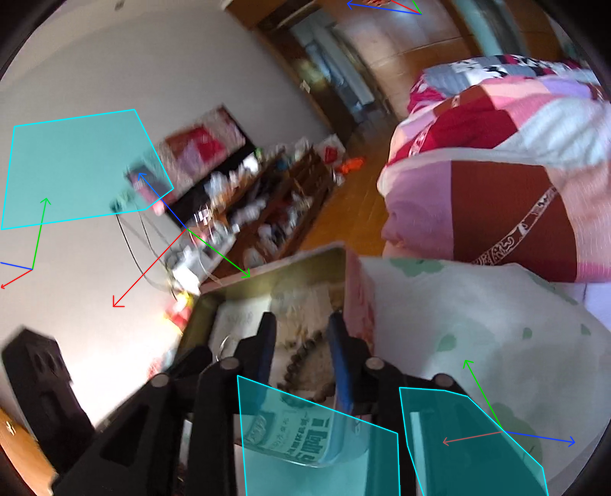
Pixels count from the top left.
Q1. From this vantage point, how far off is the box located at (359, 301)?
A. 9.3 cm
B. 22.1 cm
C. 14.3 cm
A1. C. 14.3 cm

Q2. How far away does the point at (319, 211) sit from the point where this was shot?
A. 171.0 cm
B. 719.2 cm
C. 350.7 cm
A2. A. 171.0 cm

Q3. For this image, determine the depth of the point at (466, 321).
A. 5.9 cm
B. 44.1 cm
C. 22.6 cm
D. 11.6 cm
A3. D. 11.6 cm

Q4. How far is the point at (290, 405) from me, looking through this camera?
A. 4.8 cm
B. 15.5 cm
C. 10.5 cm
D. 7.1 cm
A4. B. 15.5 cm

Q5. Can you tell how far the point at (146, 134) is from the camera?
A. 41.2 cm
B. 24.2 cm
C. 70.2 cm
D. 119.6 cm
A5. D. 119.6 cm

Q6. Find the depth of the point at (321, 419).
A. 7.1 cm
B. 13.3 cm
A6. B. 13.3 cm

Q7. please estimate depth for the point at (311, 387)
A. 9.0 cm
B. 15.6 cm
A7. B. 15.6 cm

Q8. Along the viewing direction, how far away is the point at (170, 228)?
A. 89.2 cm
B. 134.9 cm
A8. B. 134.9 cm

